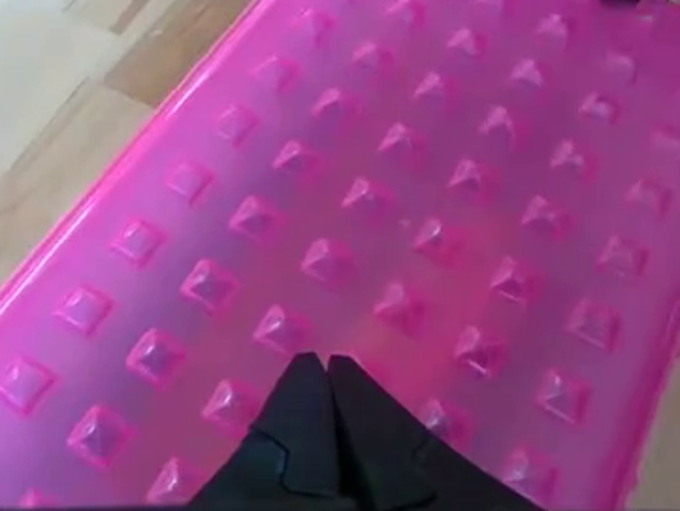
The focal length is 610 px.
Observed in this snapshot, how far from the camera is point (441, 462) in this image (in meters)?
0.068

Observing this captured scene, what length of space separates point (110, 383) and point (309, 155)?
0.062 meters

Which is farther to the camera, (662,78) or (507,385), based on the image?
(662,78)

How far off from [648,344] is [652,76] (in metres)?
0.068

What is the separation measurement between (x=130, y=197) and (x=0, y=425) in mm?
50

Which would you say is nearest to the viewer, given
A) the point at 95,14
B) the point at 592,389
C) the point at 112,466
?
the point at 112,466

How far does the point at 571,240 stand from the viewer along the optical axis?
0.134 metres

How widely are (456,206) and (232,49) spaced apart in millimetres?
62

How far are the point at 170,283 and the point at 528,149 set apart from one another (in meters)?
0.084

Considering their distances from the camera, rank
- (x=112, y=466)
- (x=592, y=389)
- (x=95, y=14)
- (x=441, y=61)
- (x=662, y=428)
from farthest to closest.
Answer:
(x=95, y=14) > (x=662, y=428) > (x=441, y=61) > (x=592, y=389) > (x=112, y=466)

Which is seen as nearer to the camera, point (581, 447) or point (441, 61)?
point (581, 447)

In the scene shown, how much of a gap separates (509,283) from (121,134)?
0.137 meters

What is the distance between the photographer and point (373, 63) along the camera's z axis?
0.473ft

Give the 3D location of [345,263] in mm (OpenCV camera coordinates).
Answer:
(1, 2, 123)

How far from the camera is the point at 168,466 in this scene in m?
0.101

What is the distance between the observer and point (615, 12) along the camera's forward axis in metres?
0.162

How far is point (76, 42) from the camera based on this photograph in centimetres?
21.3

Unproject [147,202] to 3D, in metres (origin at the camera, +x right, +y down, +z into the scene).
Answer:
(-0.039, -0.011, 0.122)

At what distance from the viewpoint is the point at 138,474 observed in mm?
100

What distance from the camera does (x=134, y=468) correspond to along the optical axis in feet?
0.329

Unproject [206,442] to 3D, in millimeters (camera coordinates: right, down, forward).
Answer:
(-24, 33, 104)

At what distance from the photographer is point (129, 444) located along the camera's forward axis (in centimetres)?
10.2

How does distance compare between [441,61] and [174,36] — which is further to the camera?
[174,36]
